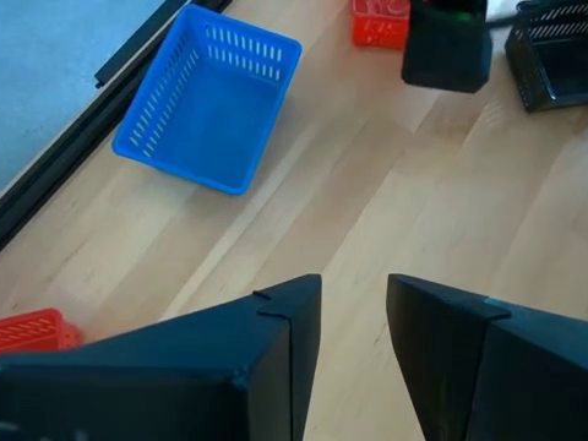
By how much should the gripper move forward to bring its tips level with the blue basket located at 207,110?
31.1 centimetres
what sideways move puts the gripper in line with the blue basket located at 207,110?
Left: 12.2 centimetres
